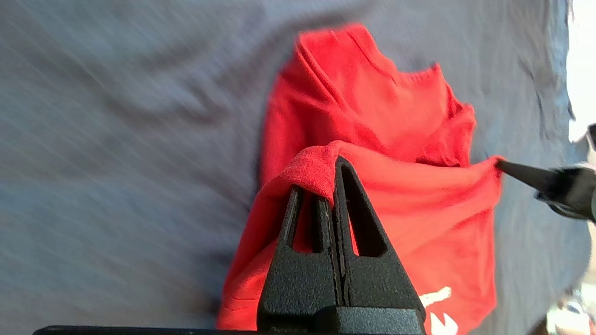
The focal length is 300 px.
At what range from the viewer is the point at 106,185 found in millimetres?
129

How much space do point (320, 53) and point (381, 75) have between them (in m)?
0.063

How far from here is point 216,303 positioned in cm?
16.2

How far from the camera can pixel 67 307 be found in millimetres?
118

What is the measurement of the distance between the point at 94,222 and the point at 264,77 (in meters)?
0.121

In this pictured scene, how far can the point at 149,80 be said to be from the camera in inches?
5.54

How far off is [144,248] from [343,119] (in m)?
0.133

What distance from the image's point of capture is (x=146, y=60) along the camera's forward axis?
0.461 feet

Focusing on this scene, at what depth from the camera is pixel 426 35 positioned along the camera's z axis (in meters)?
0.345

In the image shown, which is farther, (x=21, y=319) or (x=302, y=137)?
(x=302, y=137)

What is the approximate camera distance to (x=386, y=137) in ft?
0.801

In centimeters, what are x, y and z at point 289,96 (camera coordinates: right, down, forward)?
(-0.5, -4.6, 18.7)

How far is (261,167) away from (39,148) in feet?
0.341

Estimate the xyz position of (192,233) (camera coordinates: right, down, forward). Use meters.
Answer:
(-0.053, 0.031, 0.154)

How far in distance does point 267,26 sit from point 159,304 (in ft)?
0.559

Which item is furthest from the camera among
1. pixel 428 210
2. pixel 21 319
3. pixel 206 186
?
pixel 428 210

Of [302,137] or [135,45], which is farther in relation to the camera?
[302,137]

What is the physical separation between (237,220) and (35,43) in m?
0.117

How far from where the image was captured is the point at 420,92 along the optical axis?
0.933 feet

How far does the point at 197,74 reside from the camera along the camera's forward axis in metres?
0.158

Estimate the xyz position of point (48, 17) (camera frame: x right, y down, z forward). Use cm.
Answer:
(-9.8, -6.1, 11.9)

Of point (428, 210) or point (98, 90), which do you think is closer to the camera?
point (98, 90)

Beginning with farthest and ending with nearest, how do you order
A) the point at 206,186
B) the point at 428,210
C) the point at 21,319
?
the point at 428,210 > the point at 206,186 > the point at 21,319
